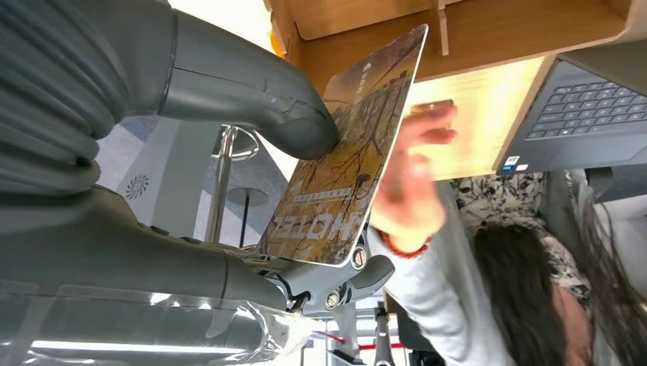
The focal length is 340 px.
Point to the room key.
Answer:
(347, 149)

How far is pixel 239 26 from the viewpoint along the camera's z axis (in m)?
0.345

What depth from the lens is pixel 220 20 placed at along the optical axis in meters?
0.337
